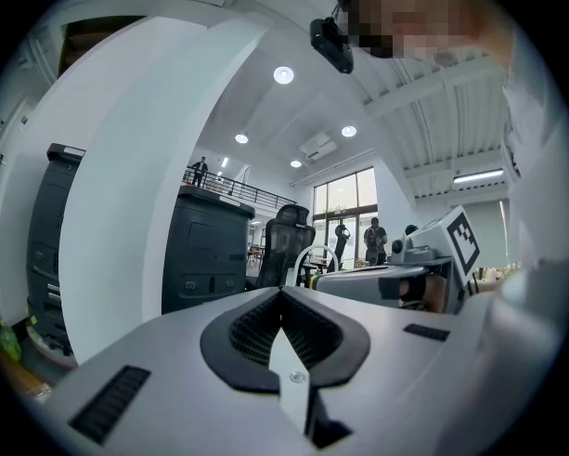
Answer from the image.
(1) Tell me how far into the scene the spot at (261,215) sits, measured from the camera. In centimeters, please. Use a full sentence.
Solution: From the viewpoint of this photo, the spot at (261,215) is 611.2 centimeters away.
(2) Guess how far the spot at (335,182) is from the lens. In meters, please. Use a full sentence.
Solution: Measured from the camera, the spot at (335,182) is 5.977 meters away.
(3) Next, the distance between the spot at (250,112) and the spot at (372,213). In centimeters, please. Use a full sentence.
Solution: Measured in 3D, the distance from the spot at (250,112) to the spot at (372,213) is 554.7 centimeters.
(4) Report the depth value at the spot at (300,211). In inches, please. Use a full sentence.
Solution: The distance between the lens and the spot at (300,211) is 43.1 inches.
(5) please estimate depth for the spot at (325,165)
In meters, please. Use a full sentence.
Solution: The camera sees the spot at (325,165) at a depth of 5.521 meters.
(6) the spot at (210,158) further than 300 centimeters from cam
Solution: Yes
